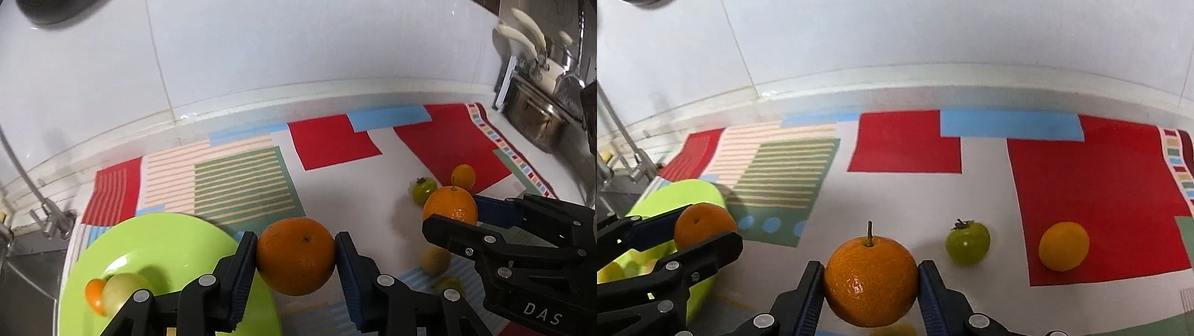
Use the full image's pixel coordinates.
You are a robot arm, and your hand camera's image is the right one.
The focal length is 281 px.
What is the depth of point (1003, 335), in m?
0.066
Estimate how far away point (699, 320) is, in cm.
17.2
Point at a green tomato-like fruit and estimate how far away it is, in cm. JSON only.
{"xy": [967, 243], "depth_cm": 16.3}
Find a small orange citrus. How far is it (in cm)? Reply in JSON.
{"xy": [1063, 246], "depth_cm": 14.1}
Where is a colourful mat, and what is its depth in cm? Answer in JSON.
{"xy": [1108, 197], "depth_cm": 17.7}
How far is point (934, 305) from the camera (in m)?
0.084
